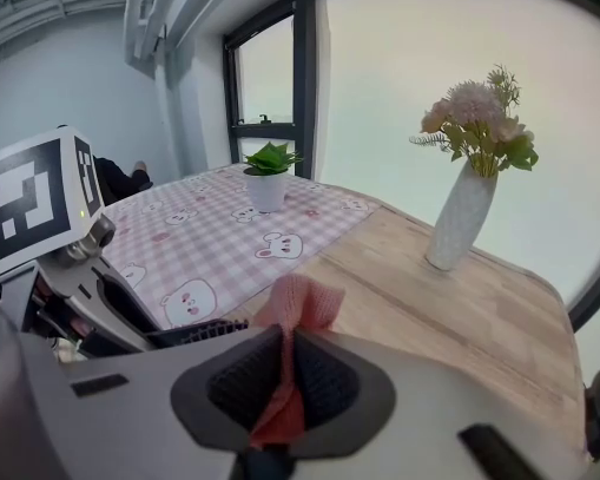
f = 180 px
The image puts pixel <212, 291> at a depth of 23.8 centimeters.
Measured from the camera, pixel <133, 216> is 42.4 centimeters away.
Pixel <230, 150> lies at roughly 156.4 centimeters from the camera.
